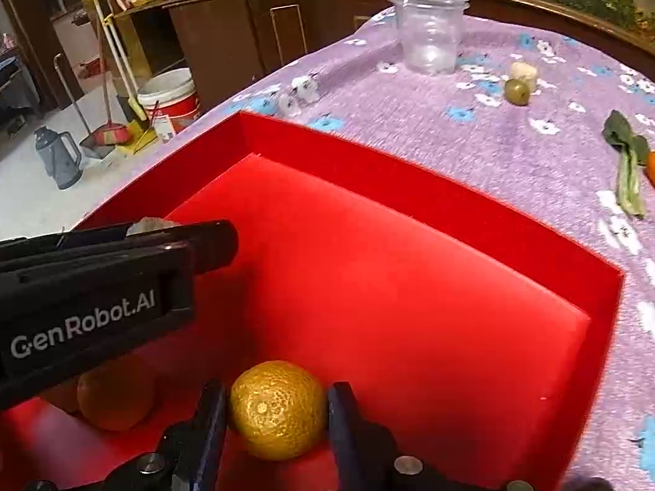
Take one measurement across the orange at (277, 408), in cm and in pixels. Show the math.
Real span ≈ 3.2 cm
Opposite edges: (274, 361), (282, 460)
Span in pixels = √((282 - 274)² + (460 - 361)²) = 99 px
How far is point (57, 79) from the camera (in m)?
2.64
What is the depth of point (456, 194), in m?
0.15
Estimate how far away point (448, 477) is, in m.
0.11
